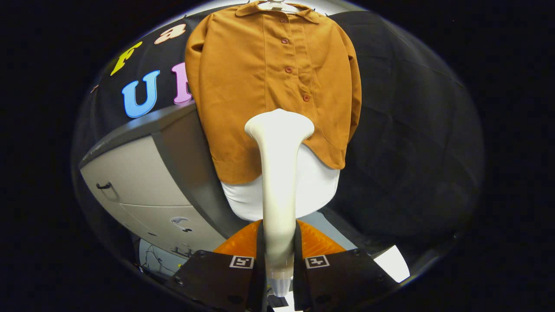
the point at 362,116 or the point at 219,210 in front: the point at 219,210
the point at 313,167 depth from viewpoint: 40.5cm
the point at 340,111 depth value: 32.2cm
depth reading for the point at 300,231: 11.4cm
